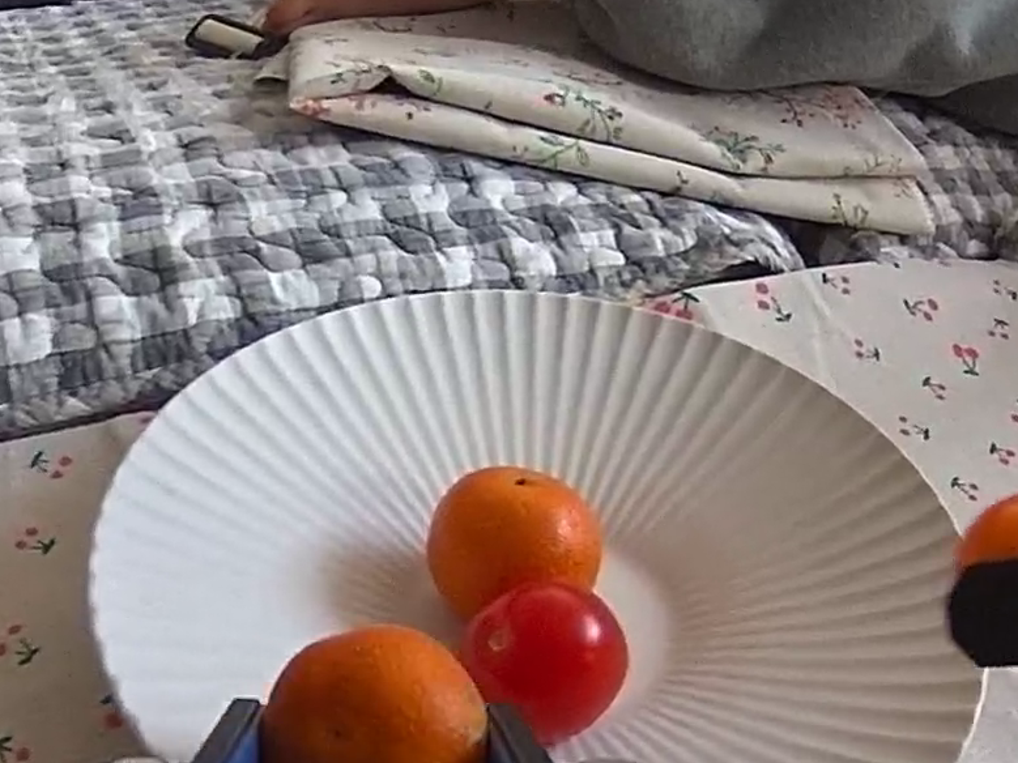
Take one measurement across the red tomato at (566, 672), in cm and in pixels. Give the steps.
Real size ≈ 3.5 cm
Edges: (497, 599), (604, 712)
Size in the image = √((604 - 497)² + (712 - 599)²) = 156 px
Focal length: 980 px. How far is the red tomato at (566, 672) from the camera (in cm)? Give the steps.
Depth = focal length × real size / size in the image = 980 × 3.5 / 156 = 22.0 cm
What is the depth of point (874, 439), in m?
0.25
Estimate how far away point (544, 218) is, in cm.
36.4
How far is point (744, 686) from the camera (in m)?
0.22
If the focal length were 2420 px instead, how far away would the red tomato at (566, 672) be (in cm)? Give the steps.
Depth = focal length × real size / size in the image = 2420 × 3.5 / 156 = 54.3 cm
